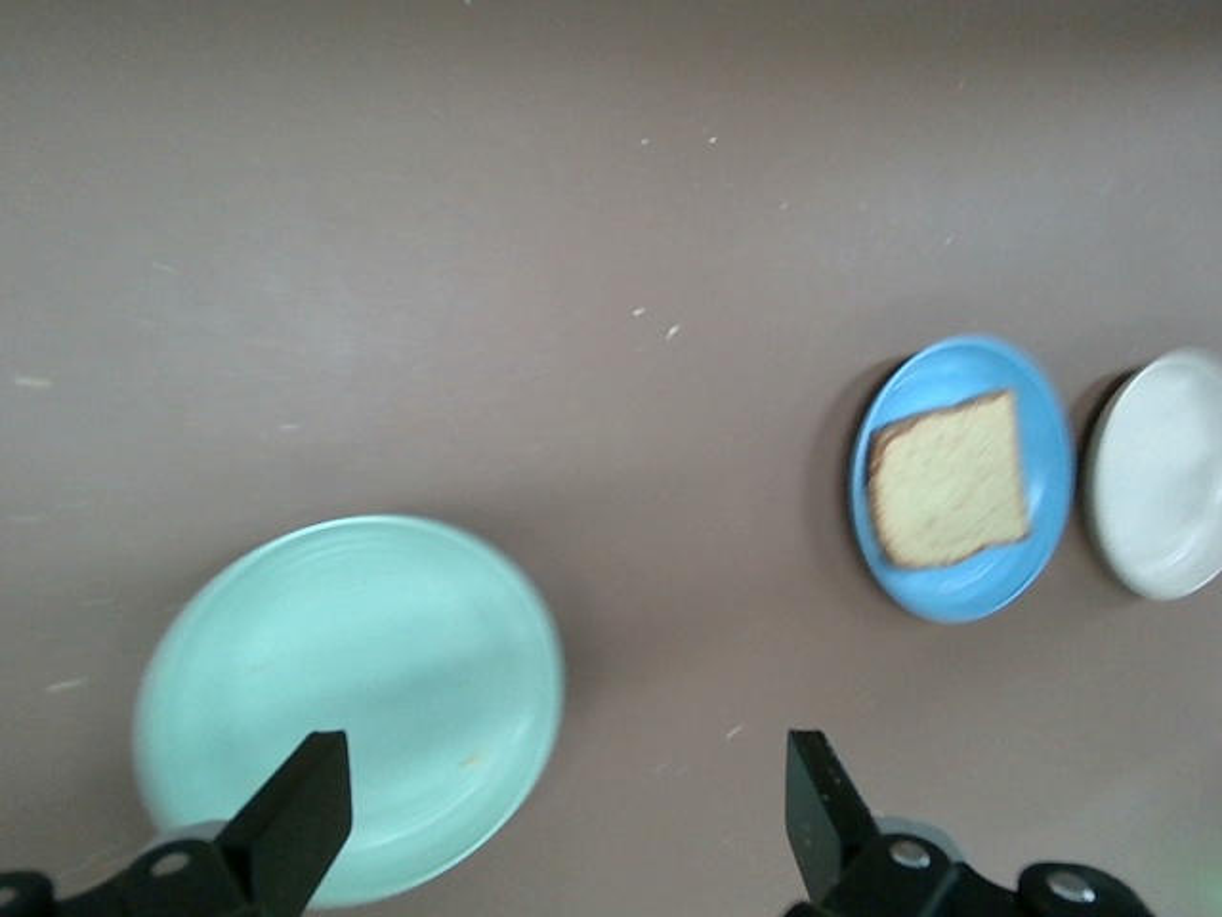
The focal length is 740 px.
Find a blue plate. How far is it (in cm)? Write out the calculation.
Pixel: (965, 367)
Opposite edges: (962, 337), (962, 621)
Span in the image = 621 - 337 = 284 px
True span ~ 20.7 cm
Distance = focal length * true span / span in the image = 740 * 20.7 / 284 = 53.9 cm
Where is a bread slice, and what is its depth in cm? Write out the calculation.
Pixel: (944, 486)
Opposite edges: (929, 411), (972, 555)
Span in the image = sqrt((972 - 929)**2 + (555 - 411)**2) = 150 px
True span ~ 10.9 cm
Distance = focal length * true span / span in the image = 740 * 10.9 / 150 = 53.8 cm
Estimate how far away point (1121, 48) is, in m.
0.609
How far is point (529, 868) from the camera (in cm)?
43.3
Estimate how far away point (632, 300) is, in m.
0.438
